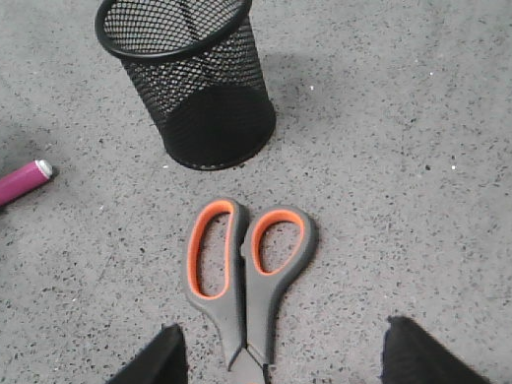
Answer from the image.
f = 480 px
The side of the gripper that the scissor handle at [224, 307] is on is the left.
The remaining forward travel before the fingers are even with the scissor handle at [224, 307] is 12.7 cm.
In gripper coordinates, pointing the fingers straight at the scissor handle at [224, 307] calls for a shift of 3.3 cm to the left and 6.0 cm down.
